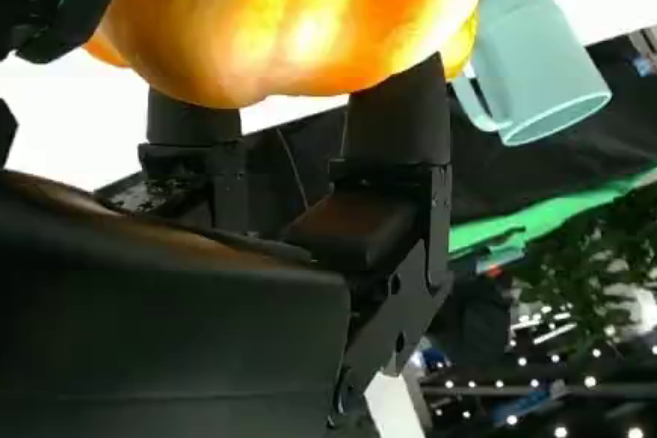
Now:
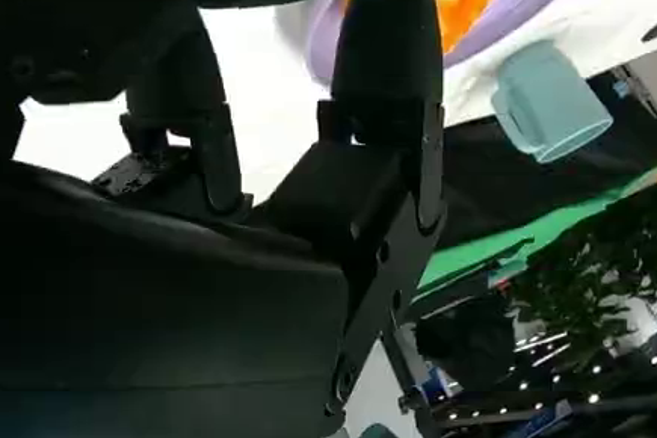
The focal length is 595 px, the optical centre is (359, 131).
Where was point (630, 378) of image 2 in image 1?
[629, 365]
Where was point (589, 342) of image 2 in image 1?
[590, 329]
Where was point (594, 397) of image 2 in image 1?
[590, 381]
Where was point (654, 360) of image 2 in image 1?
[656, 350]
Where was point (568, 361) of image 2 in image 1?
[566, 346]
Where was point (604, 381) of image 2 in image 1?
[603, 365]
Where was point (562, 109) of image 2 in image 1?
[544, 76]
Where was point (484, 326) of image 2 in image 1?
[481, 304]
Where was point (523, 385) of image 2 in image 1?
[521, 361]
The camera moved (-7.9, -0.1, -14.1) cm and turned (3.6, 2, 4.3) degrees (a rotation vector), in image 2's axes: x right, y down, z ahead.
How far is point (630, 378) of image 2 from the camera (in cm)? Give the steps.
In image 1: (629, 365)
Lens distortion: small
Without the rotation = (629, 365) rotated by (-3.6, -2, -4.3) degrees = (629, 385)
Parallax in y = 385 - 378 = 7 px, too small to triangulate
Depth ≈ 447.5 cm
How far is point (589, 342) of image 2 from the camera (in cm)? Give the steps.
In image 1: (590, 329)
Lens distortion: small
Without the rotation = (590, 329) rotated by (-3.6, -2, -4.3) degrees = (587, 351)
Parallax in y = 351 - 342 = 9 px, too small to triangulate
Depth ≈ 429.7 cm
